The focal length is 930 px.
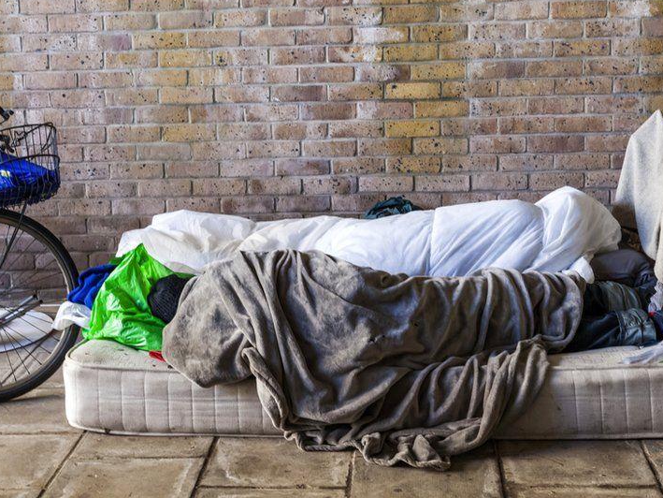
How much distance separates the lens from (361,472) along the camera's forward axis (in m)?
2.58

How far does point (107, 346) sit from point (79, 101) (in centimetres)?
152

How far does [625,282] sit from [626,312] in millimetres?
308

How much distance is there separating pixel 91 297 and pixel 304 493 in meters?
1.20

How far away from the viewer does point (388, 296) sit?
9.12ft

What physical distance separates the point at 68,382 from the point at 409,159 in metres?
1.82

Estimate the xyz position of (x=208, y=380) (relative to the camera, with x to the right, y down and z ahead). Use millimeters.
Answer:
(-362, 385, 2745)

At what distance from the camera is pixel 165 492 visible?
2.50 meters

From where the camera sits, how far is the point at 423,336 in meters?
2.78

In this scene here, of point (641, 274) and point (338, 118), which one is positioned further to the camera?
point (338, 118)

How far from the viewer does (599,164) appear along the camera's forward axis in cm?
402

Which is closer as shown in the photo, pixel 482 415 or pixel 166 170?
pixel 482 415

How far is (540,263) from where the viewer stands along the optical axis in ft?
10.1

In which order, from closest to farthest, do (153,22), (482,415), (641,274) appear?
(482,415)
(641,274)
(153,22)

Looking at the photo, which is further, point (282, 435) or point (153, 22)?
point (153, 22)

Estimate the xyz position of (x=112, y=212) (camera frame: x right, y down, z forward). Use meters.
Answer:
(-0.98, -0.17, 4.20)

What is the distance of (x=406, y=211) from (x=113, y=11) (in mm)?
1541

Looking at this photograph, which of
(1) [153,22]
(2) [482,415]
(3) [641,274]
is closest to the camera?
(2) [482,415]

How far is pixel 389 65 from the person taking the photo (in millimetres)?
3977

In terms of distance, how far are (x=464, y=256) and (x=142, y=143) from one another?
1.69 m

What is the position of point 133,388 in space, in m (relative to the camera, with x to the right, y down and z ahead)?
(-0.60, 0.42, 2.84)

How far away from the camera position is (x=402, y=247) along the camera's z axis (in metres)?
3.14

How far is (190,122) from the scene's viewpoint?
4.09 metres
